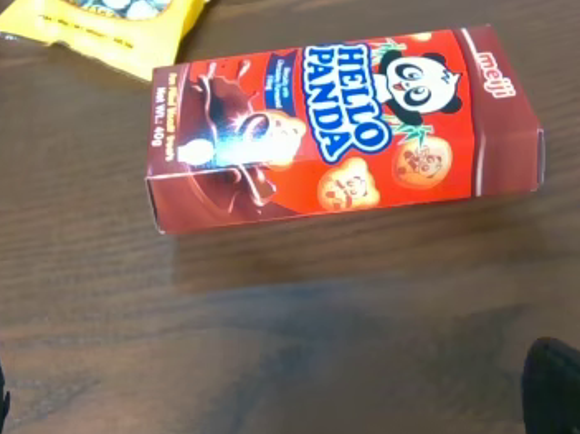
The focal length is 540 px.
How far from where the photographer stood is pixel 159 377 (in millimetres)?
195

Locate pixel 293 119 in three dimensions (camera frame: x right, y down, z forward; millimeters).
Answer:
(1, -36, 196)

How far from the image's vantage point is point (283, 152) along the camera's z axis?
0.19m

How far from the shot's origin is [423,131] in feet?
0.62

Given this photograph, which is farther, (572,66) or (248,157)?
(572,66)

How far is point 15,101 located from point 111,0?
7.3cm

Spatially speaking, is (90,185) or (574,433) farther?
(90,185)

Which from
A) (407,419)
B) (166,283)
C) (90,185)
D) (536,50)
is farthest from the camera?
(536,50)

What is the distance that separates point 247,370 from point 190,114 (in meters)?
0.10

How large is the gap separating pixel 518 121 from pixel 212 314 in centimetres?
13.0

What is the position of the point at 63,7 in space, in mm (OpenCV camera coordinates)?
(-119, -111, 268)

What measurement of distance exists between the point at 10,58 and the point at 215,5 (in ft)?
0.39

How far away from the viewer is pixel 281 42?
0.28m

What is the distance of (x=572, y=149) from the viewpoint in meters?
0.23

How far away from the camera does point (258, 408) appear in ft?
0.61

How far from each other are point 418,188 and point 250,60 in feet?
0.28

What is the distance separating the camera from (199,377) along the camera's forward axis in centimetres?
19.4

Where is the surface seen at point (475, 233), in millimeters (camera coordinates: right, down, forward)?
(72, 6, 214)

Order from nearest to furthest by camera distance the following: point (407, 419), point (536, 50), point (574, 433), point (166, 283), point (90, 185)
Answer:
point (574, 433) → point (407, 419) → point (166, 283) → point (90, 185) → point (536, 50)

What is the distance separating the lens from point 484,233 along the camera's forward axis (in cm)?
21.4

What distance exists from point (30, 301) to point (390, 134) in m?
0.16

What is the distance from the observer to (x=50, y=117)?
261 mm

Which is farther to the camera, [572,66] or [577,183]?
[572,66]
